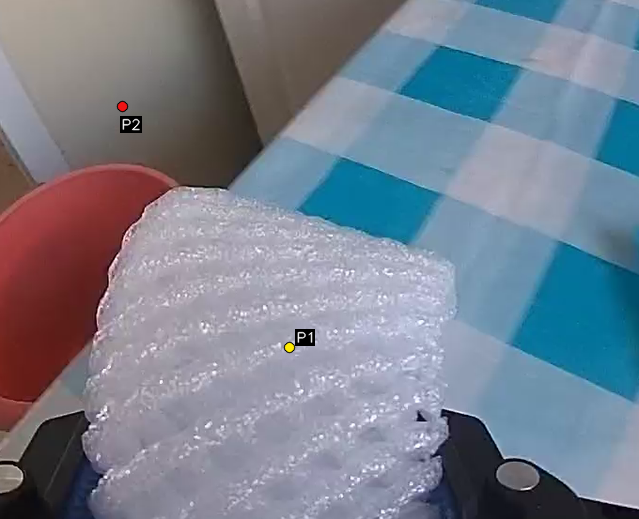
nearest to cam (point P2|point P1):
point P1
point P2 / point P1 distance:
765 millimetres
